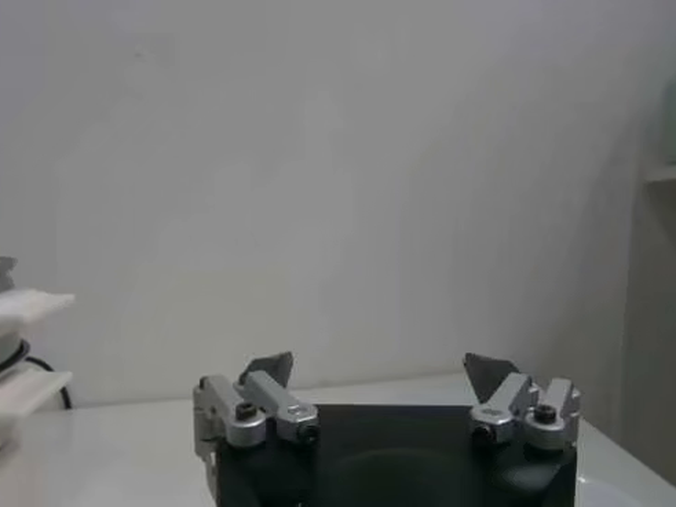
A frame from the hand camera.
Prompt: Estimate depth: the spot at pixel [556, 372].
Response: roughly 68.2 centimetres

Prompt: How far from the spot at pixel [185, 73] is the spot at pixel [338, 35]?
Response: roughly 21.3 centimetres

Prompt: Find the depth of the spot at pixel [40, 197].
Response: roughly 62.2 centimetres

Prompt: At what distance from the camera does the spot at pixel [485, 463] appear?
Response: roughly 13.2 centimetres

